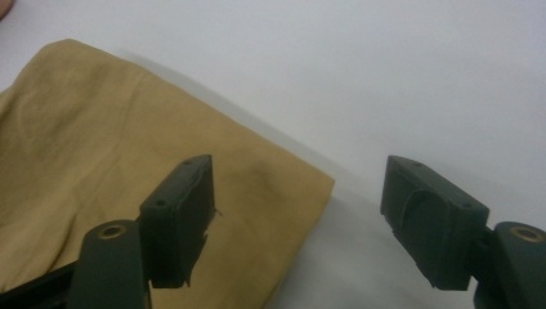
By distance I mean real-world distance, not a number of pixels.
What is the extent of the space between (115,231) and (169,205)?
14 mm

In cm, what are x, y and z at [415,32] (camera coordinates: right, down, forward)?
(8.5, -7.2, 16.5)

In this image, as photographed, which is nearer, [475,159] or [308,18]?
[475,159]

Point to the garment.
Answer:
(116,168)

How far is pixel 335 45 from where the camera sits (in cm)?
17.1

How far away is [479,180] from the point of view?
126 millimetres

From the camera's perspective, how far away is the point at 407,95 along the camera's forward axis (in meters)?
0.149

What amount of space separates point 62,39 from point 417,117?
0.265m

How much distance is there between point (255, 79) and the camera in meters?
0.172

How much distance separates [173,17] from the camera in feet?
0.684

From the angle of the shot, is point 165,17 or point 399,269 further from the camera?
point 165,17

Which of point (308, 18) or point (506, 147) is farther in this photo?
point (308, 18)

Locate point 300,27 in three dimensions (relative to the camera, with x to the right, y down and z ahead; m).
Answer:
(0.018, -0.083, 0.182)

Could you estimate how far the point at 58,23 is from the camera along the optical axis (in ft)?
0.759

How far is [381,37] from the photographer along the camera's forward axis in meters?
0.167

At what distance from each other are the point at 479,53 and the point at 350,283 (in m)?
0.140

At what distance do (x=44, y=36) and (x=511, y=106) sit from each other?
12.85 inches

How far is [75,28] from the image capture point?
0.225m
